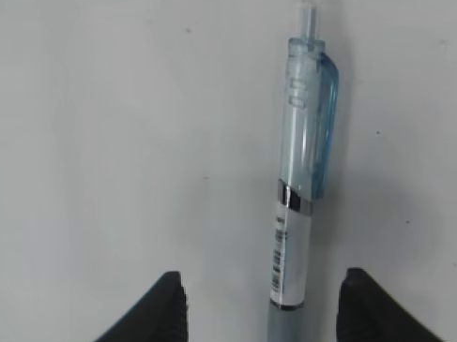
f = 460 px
[INFO] fingertips to the pen along approach axis: 0.035 m.
[INFO] shift to point the gripper at the pen: Right: 0.016 m, then up: 0.048 m.
